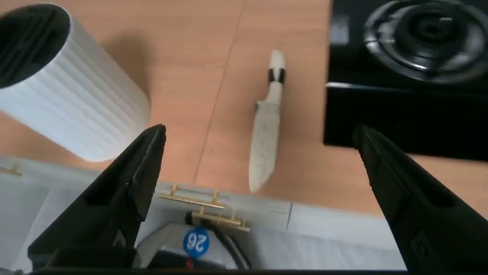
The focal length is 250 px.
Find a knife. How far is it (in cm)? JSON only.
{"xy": [265, 121], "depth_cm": 41.9}
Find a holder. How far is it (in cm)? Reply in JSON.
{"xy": [69, 91], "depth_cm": 30.6}
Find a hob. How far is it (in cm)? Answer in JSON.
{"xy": [412, 76], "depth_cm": 43.3}
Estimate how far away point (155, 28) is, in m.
0.57
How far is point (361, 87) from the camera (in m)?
0.44
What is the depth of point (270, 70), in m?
0.47
